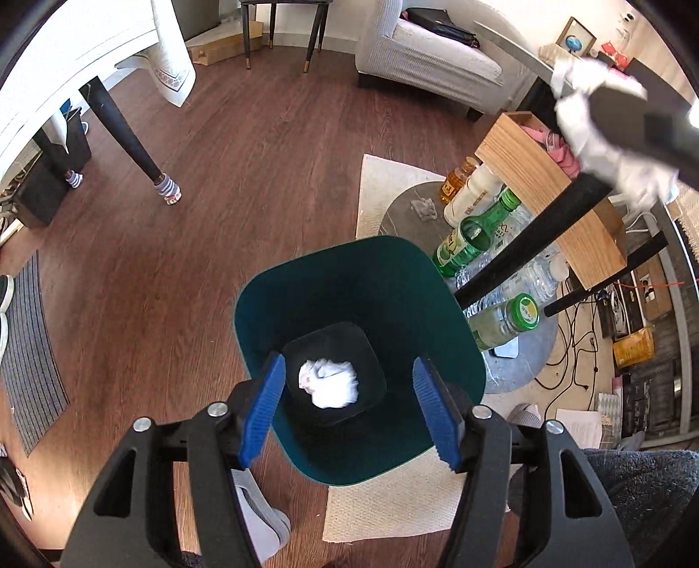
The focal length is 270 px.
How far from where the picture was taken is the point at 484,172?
0.399 m

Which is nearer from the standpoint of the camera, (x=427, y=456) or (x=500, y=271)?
(x=500, y=271)

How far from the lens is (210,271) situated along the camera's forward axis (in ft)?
1.754

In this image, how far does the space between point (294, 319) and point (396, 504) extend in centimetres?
43.0

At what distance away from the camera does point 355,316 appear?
512 millimetres

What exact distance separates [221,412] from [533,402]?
782 mm

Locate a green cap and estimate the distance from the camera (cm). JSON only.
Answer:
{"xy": [525, 312], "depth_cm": 28.7}

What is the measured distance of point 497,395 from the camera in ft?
1.784

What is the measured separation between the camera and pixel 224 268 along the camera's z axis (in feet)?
1.786

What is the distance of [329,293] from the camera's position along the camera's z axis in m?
0.393

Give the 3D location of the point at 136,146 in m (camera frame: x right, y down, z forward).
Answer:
(-0.443, -0.301, 0.372)

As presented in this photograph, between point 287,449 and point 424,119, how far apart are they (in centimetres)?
119.8

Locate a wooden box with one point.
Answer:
[551, 192]

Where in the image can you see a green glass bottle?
(476, 236)

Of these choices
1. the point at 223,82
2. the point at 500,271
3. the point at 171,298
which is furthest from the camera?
the point at 223,82

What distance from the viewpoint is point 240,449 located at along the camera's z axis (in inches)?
2.46

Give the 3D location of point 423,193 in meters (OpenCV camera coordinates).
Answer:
(0.168, -0.211, 0.548)

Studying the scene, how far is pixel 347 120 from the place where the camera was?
82.5 cm

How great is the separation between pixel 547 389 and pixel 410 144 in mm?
915

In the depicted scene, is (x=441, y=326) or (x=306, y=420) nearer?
(x=441, y=326)

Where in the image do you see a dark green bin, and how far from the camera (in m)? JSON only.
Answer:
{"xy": [358, 271], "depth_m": 0.351}
